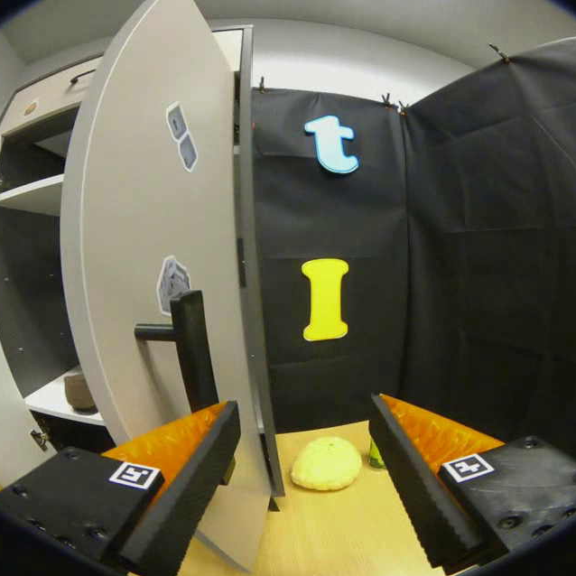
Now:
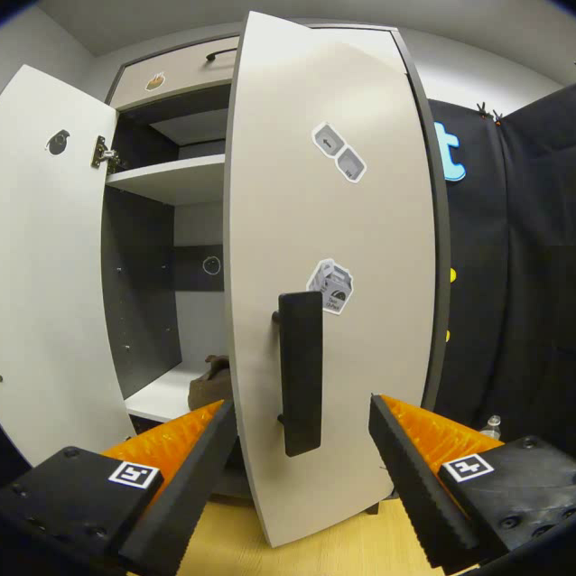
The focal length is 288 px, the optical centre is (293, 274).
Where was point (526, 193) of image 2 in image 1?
[426, 181]
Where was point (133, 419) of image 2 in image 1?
[34, 414]
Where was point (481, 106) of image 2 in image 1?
[386, 97]
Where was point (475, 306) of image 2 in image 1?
[373, 298]
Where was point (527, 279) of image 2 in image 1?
[429, 267]
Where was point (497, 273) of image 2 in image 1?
[396, 263]
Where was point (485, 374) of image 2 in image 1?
[395, 364]
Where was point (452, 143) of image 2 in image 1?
[347, 135]
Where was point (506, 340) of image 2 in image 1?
[412, 330]
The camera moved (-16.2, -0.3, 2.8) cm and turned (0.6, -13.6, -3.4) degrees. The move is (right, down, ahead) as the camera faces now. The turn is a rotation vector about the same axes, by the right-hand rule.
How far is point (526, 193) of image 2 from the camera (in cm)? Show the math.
Match in image 1: (426, 181)
Lens distortion: too large to triangulate
Depth ≈ 85.0 cm
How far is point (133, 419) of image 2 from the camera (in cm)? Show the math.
Match in image 1: (34, 414)
Lens distortion: too large to triangulate
Depth ≈ 41.3 cm
